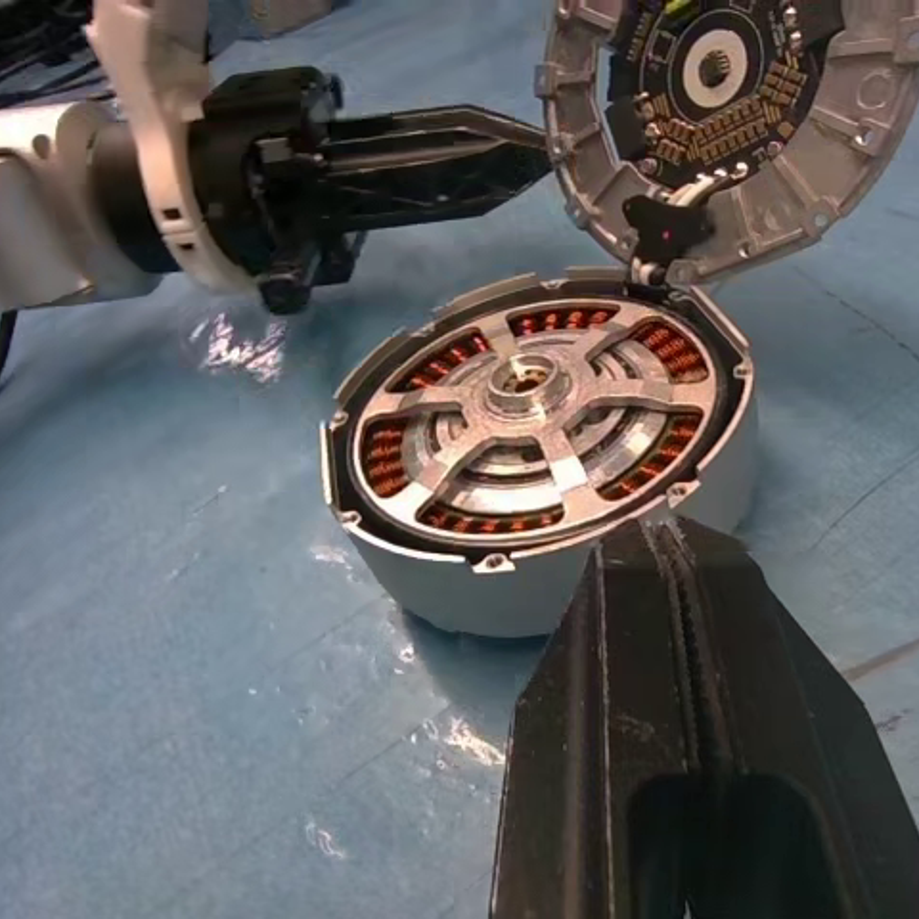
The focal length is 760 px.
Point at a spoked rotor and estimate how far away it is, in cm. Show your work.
Position in the image: (533, 433)
Endpoints: (357, 546), (740, 333)
Apparent size = √((740 - 357)² + (546 - 333)²) = 438 px
Actual size ≈ 9.3 cm
Depth = focal length × actual size / apparent size = 760 × 9.3 / 438 = 16.1 cm
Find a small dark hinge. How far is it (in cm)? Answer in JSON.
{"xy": [661, 226], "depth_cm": 17.5}
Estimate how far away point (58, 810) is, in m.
0.163
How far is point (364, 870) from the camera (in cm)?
13.7
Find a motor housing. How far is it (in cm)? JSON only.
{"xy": [537, 575], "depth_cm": 13.3}
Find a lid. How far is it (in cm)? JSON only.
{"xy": [741, 119], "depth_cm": 16.3}
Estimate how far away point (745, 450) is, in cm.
14.9
